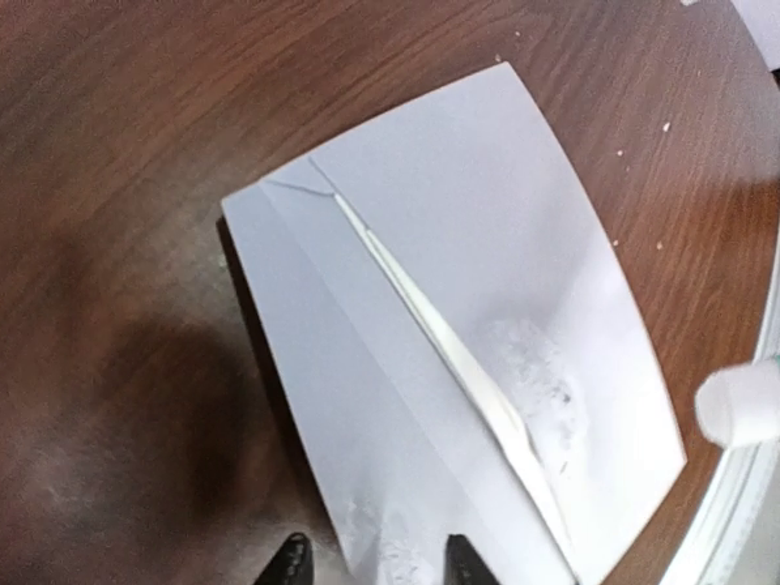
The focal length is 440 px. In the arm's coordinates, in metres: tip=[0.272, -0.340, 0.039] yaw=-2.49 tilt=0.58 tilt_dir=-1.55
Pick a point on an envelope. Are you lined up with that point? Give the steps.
Envelope: at (461, 179)
Where the gripper would land: (341, 512)
Error right in the image ~ 0.041 m
Error up in the image ~ 0.103 m
Image right, in the arm's axes = (cos(yaw), sin(yaw)) = (cos(-2.49), sin(-2.49)) = (-0.795, -0.606)
Image up, in the arm's axes = (-sin(yaw), cos(yaw)) = (0.606, -0.795)
Move = error right * image right + error up * image up = 0.041 * (-0.795, -0.606) + 0.103 * (0.606, -0.795) = (0.030, -0.107) m
Goal = tip + move = (0.272, -0.340) + (0.030, -0.107) = (0.302, -0.447) m
Length of the move = sqrt(0.030**2 + (-0.107)**2) = 0.111 m
Lined up (within 0.02 m)? 0.111 >= 0.02, so no
